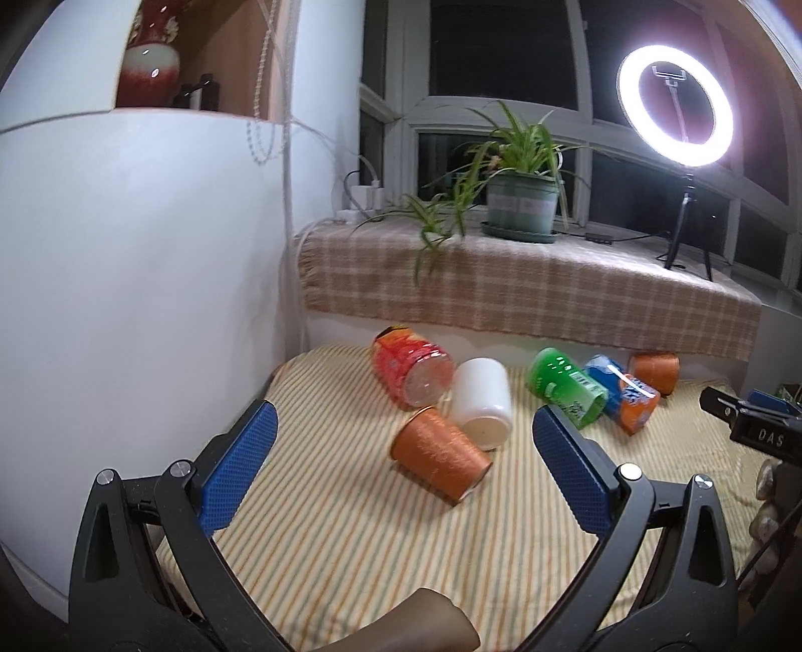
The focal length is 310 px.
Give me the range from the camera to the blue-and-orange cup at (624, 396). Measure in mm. That's 323 mm.
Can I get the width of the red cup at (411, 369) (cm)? Maybe 12.0 cm.
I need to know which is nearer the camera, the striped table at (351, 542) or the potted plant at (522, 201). Closer: the striped table
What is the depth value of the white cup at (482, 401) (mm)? 315 mm or so.
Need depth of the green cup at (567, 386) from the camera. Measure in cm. Around 35.7 cm.
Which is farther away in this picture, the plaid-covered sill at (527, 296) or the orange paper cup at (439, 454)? The more distant is the plaid-covered sill.
